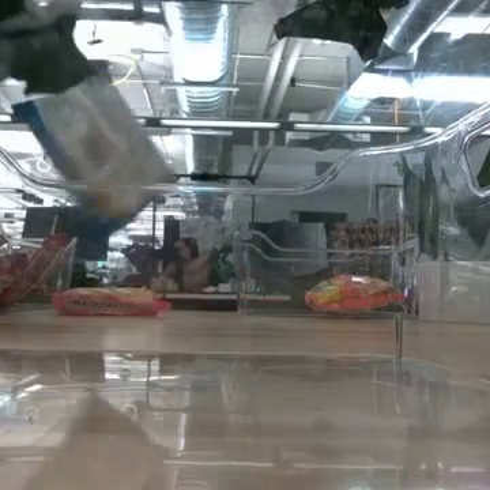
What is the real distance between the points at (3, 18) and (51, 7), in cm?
8.5
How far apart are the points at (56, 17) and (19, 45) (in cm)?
13.7
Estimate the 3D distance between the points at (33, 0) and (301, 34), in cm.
25.0
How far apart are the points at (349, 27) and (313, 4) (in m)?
0.038
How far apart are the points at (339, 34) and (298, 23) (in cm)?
3.7
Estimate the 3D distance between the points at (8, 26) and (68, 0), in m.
0.092
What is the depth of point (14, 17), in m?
0.378
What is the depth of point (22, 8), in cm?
39.9
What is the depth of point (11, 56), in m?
0.345
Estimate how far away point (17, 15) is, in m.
0.382
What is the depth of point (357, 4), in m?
0.385
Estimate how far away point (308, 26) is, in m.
0.383
